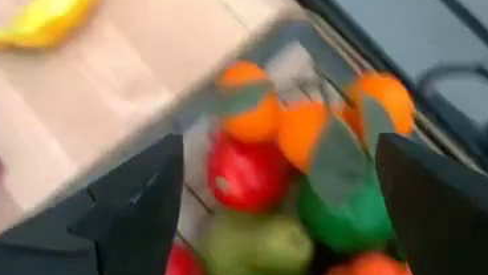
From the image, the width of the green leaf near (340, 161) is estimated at 1.2 in.
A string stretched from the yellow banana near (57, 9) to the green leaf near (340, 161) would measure 9.7 in.
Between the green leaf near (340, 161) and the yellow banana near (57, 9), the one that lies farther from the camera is the yellow banana.
